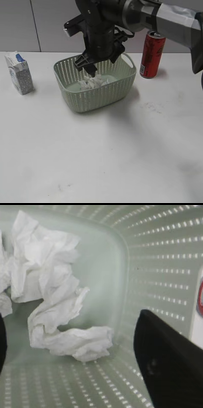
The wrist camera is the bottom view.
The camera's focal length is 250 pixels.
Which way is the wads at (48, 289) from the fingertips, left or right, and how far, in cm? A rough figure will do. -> 2 centimeters to the left.
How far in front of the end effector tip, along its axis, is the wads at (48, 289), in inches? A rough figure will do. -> Roughly 3 inches.
